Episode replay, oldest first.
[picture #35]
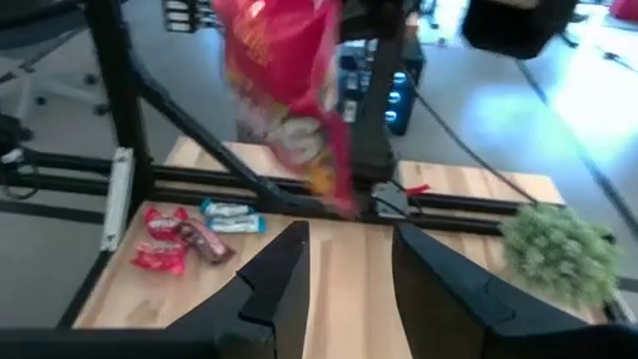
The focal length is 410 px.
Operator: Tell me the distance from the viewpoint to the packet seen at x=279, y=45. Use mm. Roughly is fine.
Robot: 94 mm, roughly.
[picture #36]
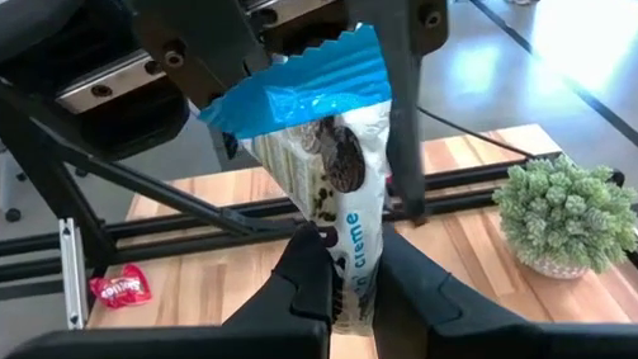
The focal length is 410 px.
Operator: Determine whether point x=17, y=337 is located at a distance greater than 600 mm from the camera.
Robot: Yes
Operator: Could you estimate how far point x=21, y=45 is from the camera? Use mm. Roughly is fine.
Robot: Around 113 mm.
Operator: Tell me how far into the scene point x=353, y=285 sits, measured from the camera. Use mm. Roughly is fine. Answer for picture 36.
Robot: 84 mm or so.
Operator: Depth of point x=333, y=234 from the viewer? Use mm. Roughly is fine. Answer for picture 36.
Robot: 79 mm, roughly.
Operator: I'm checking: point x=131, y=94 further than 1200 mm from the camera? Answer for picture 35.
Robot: No
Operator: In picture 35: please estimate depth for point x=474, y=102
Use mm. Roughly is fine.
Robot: Somewhere near 2948 mm.
